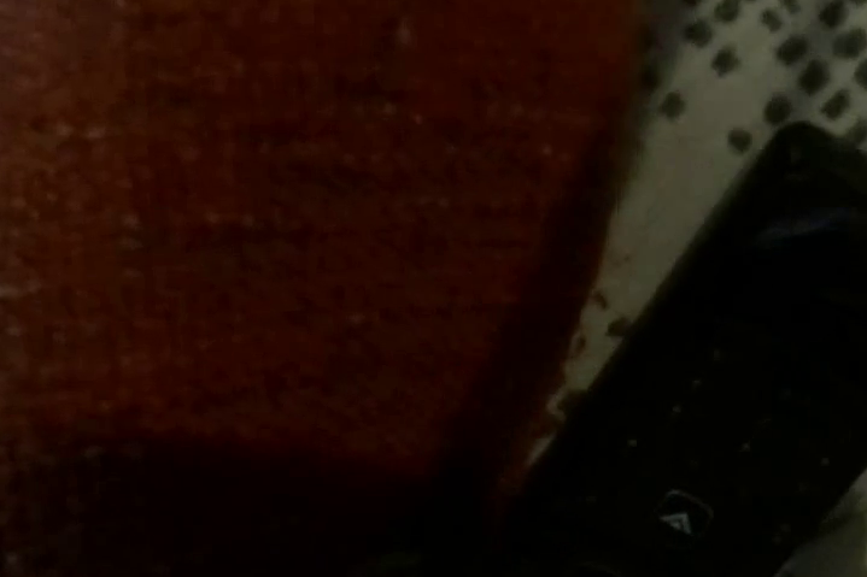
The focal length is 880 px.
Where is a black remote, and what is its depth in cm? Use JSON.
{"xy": [808, 325], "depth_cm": 16.4}
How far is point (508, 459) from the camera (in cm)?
15.2
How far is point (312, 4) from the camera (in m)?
0.110
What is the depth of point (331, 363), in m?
0.119
